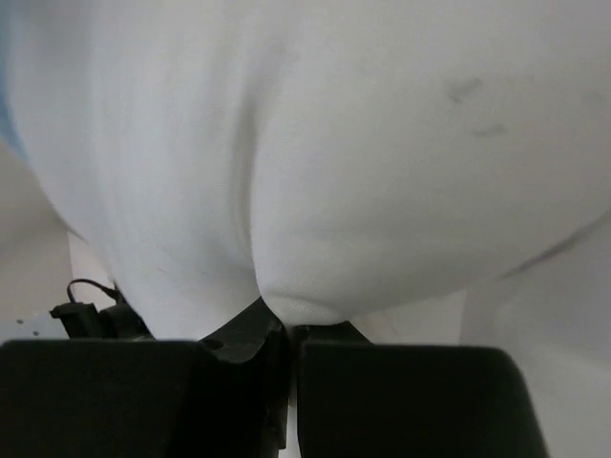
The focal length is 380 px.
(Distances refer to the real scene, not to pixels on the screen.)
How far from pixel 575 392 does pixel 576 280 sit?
3.05 inches

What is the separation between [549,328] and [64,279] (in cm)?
84.2

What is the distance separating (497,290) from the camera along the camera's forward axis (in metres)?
0.246

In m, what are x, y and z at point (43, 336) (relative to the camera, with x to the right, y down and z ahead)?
(-0.322, 0.131, 0.440)

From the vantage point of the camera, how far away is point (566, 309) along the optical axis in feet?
0.743

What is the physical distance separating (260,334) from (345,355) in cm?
5.1

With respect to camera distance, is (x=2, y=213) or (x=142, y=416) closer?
(x=142, y=416)

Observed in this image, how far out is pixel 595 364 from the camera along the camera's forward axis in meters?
0.223

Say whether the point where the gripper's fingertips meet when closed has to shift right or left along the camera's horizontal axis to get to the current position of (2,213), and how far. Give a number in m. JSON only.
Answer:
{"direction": "left", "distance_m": 0.537}

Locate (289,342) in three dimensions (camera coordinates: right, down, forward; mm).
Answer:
(-5, 23, 76)

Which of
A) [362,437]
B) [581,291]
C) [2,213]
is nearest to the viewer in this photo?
[362,437]

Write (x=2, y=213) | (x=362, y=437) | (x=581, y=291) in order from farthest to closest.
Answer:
(x=2, y=213) → (x=581, y=291) → (x=362, y=437)

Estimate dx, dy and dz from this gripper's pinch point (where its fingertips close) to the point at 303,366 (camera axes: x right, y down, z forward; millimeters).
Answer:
(5, -6, -116)

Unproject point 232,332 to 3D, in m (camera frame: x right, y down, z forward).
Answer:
(-0.018, 0.023, 0.082)

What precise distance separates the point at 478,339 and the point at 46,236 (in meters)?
0.773

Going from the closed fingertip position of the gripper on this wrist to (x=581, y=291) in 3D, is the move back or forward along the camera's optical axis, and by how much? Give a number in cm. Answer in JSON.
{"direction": "forward", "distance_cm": 7.1}

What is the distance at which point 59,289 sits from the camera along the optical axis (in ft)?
2.475

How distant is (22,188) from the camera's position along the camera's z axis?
656 millimetres

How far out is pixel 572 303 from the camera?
22.4 cm

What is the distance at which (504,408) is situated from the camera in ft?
0.098

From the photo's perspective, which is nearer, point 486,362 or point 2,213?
point 486,362

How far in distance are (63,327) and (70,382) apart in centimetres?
54.1

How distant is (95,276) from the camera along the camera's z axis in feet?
2.307

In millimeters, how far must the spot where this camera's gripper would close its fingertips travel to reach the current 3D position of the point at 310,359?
116

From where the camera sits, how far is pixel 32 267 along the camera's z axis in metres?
0.705

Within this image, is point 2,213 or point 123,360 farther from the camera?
point 2,213
